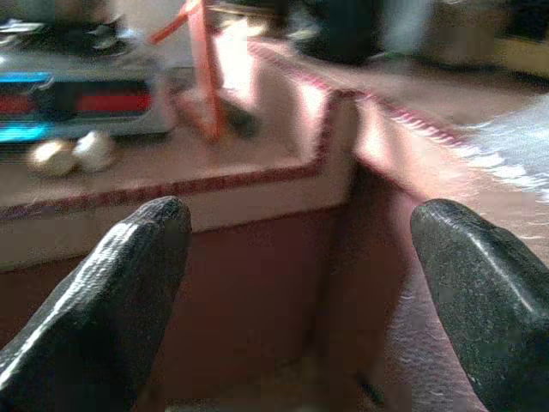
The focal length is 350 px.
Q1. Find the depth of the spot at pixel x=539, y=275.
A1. Depth: 6.3 cm.

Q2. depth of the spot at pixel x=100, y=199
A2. Around 34.5 cm.

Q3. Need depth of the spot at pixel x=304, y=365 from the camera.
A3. Close to 78.9 cm.

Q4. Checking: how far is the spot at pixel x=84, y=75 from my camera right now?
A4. Roughly 40.5 cm.

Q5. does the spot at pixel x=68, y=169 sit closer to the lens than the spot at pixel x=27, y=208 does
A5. no

